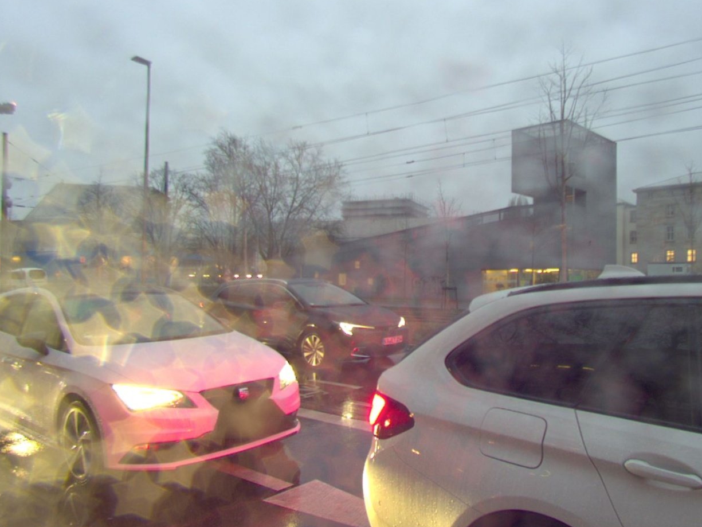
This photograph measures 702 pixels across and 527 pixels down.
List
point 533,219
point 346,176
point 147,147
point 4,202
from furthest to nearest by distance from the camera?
point 346,176, point 533,219, point 4,202, point 147,147

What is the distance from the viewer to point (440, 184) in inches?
1019

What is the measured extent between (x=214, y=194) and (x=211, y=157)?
16351mm

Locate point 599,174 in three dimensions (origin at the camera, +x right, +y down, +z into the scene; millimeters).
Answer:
(20227, -7032, 45073)

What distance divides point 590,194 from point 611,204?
403cm

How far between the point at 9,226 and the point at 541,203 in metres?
36.8

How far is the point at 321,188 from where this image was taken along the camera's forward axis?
77.0 meters

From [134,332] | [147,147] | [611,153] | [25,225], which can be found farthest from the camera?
[611,153]

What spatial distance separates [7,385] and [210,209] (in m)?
63.4

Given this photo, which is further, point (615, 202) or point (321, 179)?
point (321, 179)

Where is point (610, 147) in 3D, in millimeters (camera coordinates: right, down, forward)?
(21989, -9533, 46782)

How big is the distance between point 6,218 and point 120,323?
29669mm

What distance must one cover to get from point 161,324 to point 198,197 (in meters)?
62.0

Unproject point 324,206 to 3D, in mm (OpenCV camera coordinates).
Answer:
(-3478, -7678, 80504)

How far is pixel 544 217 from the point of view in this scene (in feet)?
139

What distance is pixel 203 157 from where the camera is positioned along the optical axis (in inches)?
3103

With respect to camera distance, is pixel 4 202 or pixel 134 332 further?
pixel 4 202

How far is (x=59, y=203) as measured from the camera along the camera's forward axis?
37.9 m

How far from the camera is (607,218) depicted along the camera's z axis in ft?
151

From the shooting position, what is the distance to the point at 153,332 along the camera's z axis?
622 centimetres

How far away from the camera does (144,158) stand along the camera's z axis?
20.2 meters

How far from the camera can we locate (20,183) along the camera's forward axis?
3425 cm

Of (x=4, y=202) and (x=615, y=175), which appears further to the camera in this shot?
(x=615, y=175)
